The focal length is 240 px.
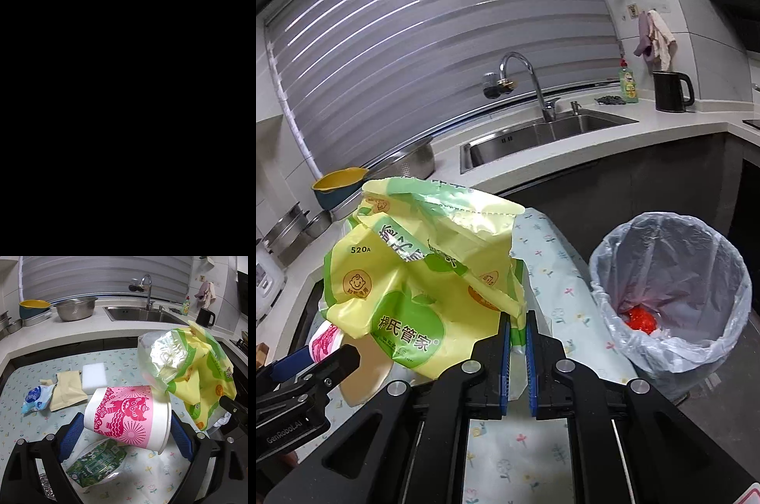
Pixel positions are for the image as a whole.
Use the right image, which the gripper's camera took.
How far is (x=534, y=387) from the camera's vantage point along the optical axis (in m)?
0.07

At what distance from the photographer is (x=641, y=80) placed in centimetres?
82.2

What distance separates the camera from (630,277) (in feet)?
1.38

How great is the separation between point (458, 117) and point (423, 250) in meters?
1.03

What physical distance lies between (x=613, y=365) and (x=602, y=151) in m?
0.50

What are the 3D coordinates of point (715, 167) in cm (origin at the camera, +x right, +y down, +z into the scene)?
(77.5, -33.4, 61.2)

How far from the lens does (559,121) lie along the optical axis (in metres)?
0.88

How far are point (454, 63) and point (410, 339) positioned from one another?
3.623 ft

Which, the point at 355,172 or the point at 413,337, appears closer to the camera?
the point at 413,337

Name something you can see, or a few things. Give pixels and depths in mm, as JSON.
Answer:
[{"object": "bin", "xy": [672, 294], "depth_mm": 410}, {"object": "yellow-green plastic wrapper", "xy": [424, 279], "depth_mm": 136}]

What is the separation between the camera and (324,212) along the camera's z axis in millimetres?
843

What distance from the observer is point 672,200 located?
67.0cm

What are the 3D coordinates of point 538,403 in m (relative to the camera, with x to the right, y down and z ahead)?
(0.009, 0.046, 0.063)

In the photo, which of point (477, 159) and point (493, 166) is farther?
point (477, 159)

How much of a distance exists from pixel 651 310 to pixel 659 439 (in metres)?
0.52

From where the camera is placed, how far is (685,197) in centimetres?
67.3

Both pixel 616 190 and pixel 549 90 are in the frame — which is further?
pixel 549 90

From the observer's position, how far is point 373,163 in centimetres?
95.7
